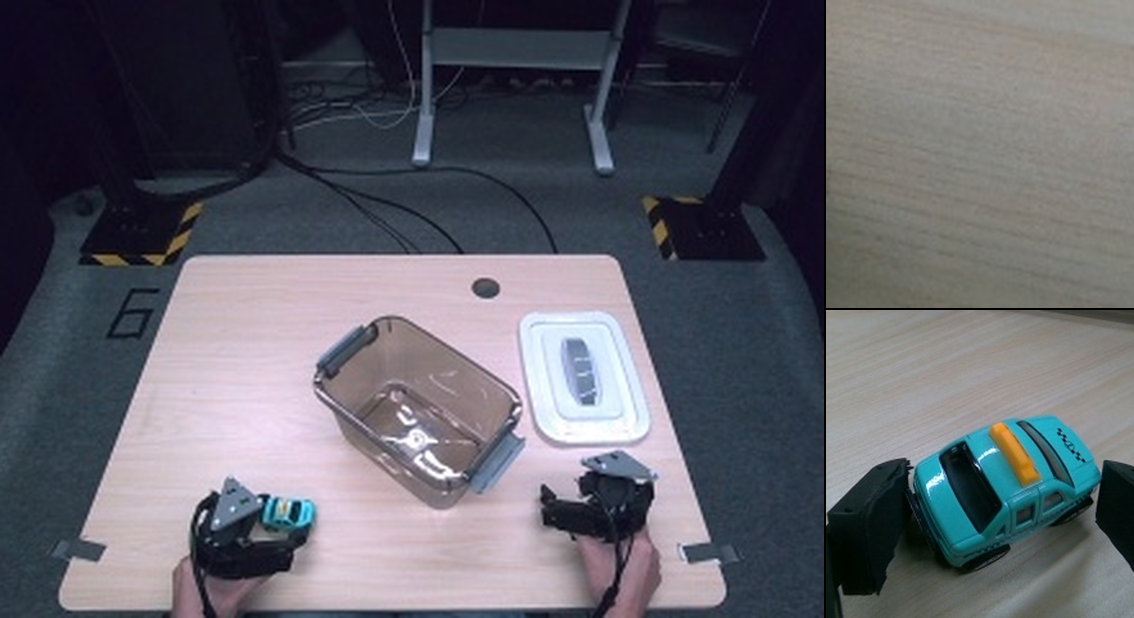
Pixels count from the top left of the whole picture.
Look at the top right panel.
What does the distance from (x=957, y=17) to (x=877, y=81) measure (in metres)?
0.02

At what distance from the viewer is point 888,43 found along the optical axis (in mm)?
116

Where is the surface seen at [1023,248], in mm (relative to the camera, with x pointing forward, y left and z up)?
(100, -8, -16)

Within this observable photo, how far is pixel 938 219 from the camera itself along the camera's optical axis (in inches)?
4.00

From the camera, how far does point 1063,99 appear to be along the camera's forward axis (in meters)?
0.11

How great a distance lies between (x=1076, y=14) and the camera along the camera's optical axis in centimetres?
11.9

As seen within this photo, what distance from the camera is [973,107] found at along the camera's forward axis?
11.0cm

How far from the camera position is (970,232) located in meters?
0.10

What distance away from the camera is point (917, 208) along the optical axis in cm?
10.2

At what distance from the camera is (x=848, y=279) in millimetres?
98

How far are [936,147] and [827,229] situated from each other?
2.4 centimetres

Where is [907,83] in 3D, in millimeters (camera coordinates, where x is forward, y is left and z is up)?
(112, 14, 14)

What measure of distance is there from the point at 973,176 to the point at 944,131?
1.1cm

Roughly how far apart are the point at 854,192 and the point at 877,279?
0.054 feet

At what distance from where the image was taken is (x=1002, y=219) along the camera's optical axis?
0.334 feet

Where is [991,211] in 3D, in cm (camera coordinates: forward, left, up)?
(10.2, -0.2, -1.0)

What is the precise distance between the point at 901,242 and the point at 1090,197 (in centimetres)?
3.4
